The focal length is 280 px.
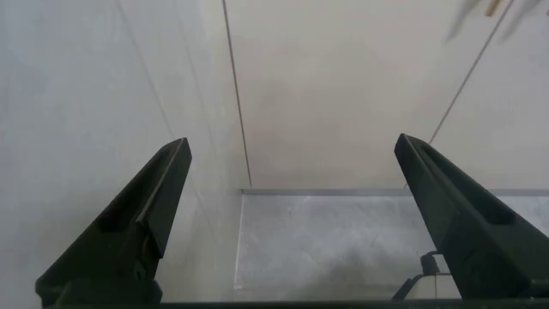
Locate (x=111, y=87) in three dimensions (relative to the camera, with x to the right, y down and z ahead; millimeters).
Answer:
(-106, -45, 181)

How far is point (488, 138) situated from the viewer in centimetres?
58.5

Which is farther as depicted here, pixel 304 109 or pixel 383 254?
pixel 383 254

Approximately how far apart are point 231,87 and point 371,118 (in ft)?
0.875

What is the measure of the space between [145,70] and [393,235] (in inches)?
28.37

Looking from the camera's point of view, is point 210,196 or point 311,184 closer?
point 210,196

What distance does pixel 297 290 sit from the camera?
0.657 m

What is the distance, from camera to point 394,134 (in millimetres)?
564

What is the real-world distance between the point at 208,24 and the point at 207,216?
10.57 inches

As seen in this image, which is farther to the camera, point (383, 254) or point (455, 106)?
point (383, 254)

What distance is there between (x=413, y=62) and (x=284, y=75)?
0.670 feet

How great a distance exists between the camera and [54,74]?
145 millimetres

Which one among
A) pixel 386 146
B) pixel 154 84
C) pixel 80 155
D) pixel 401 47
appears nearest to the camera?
pixel 80 155

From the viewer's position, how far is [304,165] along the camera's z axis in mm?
640

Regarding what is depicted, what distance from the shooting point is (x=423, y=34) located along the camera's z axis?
403 mm

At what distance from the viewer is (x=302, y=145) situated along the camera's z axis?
58.8cm

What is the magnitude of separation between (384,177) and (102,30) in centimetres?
64.3

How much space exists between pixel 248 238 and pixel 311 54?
0.499m

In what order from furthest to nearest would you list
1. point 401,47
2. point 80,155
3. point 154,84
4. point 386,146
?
point 386,146 > point 401,47 > point 154,84 > point 80,155

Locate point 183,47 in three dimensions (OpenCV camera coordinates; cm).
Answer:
(-9.6, -11.5, 29.2)

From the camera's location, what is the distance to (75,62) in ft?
0.504

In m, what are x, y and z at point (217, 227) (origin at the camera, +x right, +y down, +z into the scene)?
(-0.098, 0.121, 0.480)

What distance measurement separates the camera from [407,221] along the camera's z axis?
0.765 meters
